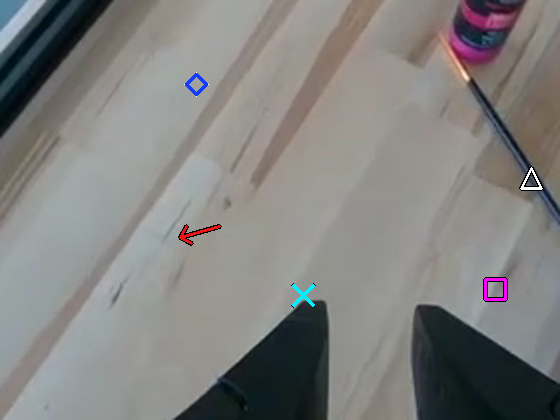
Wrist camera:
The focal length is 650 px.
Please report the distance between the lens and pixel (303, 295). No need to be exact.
Close to 331 mm.
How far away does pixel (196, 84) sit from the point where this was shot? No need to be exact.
376 mm from the camera.
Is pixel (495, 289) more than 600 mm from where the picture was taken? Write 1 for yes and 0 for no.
0
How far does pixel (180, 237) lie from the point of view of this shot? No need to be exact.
I'd say 344 mm.
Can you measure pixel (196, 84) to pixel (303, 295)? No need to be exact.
I'd say 138 mm.
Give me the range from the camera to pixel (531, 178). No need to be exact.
349 mm, roughly.
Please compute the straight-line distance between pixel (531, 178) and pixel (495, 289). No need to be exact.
About 67 mm apart.
